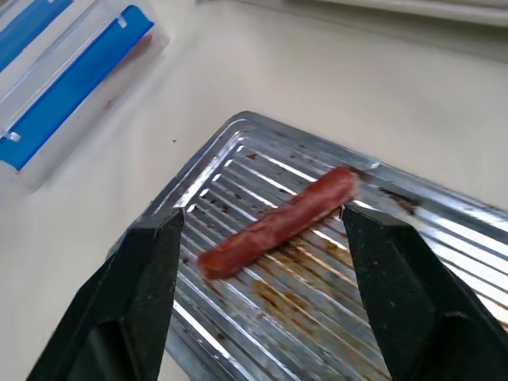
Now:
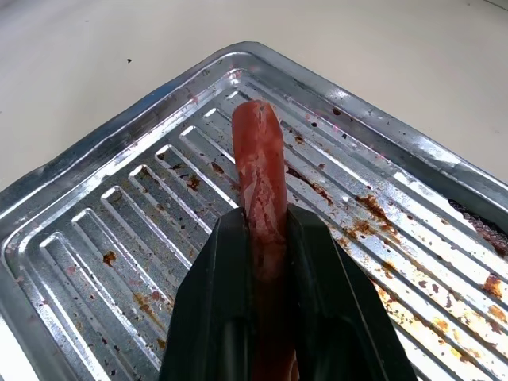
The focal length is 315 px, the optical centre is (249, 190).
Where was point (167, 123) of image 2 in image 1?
[204, 175]
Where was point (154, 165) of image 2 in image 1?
[200, 203]
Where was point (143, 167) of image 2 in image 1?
[194, 205]
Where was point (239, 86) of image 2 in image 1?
[243, 142]
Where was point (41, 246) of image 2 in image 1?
hidden
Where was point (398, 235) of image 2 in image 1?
hidden
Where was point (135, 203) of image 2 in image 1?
[193, 227]
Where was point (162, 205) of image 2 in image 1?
[209, 225]
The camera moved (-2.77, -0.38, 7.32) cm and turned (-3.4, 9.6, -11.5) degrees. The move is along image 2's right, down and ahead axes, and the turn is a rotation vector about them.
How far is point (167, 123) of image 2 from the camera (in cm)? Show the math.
Same point in image 1: (204, 175)
Lens distortion: small
With the camera's turn undone = (204, 175) rotated by (3.4, -9.6, 11.5) degrees = (154, 141)
Disparity in y = 141 - 123 = 18 px
Pixels from centre = 141 - 190 = -49 px
Depth = (focal length · move down - pixels from centre · move ahead) / disparity = (315 · (-0.38) - (-49) · 7.32) / 18 = (-119.7 - (-358.68)) / 18 = 238.98 / 18 = 13.3 cm
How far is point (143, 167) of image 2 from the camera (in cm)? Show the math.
Same point in image 1: (194, 205)
Lens distortion: small
With the camera's turn undone = (194, 205) rotated by (3.4, -9.6, 11.5) degrees = (138, 169)
Disparity in x = 138 - 143 = -5 px, too small to triangulate
Depth ≈ 12.4 cm
